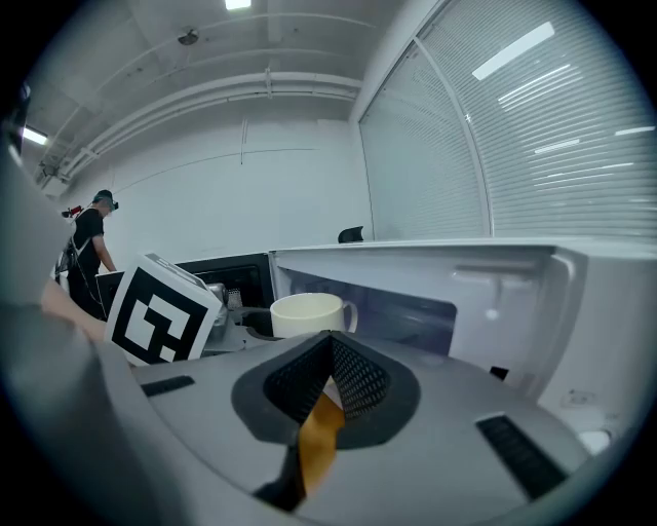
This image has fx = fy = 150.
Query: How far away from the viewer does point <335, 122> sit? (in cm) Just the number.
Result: 178
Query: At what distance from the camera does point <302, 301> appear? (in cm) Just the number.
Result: 20
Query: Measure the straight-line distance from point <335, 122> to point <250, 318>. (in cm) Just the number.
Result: 257
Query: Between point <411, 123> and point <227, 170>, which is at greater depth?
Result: point <227, 170>
